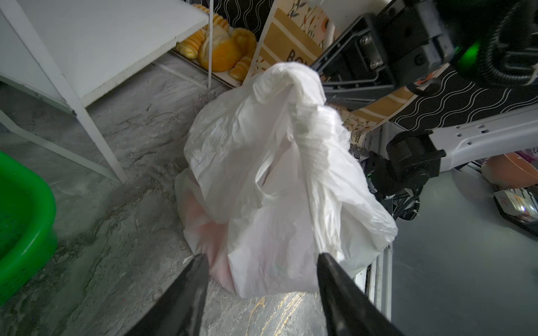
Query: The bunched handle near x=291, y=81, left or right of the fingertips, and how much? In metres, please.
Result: 0.018 m to the right
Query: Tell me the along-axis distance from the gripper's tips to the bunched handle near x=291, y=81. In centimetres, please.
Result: roughly 6.0 cm
